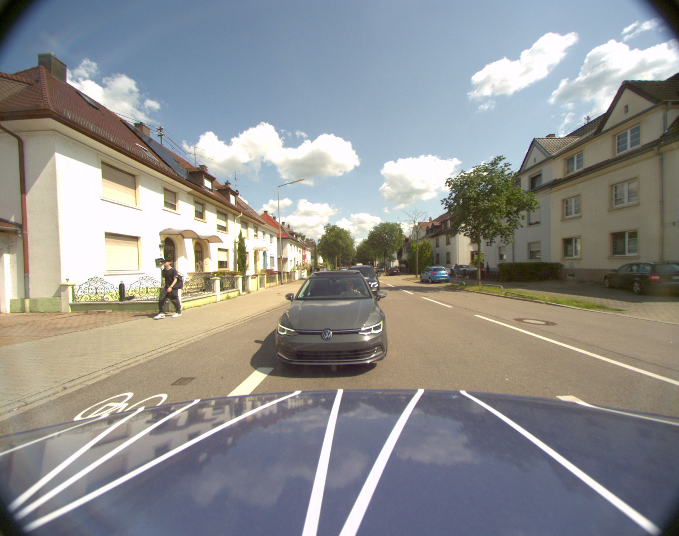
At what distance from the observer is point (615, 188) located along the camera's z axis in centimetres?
1469

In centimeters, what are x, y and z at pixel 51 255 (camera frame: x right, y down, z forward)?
(-961, -51, 791)

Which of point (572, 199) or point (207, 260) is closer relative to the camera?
point (207, 260)

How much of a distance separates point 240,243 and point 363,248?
46083 millimetres

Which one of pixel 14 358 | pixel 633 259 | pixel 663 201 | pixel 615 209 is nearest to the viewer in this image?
pixel 14 358

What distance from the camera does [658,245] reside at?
12578 millimetres

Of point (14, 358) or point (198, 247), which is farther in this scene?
point (198, 247)

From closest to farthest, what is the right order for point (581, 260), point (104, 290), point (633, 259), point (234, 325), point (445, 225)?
point (234, 325), point (104, 290), point (633, 259), point (581, 260), point (445, 225)

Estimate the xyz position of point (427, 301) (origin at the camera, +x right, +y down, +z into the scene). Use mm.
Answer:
(3985, 1396, 10982)

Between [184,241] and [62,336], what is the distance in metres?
9.25

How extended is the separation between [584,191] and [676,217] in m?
5.31

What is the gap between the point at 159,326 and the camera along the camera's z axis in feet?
21.9

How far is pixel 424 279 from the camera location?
22.1 meters

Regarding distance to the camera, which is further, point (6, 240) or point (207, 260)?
point (207, 260)

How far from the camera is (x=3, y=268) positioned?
7.83 m

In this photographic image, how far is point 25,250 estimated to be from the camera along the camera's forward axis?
7.85 meters

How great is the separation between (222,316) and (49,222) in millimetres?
6404

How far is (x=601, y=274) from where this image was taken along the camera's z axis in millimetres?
15388

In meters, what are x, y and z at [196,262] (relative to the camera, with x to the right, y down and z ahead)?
(-9.42, -0.50, 15.58)

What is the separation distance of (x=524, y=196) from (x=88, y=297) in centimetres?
2097

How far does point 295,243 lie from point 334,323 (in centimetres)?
4237

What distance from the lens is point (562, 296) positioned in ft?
38.1

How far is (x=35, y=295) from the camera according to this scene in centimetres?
795
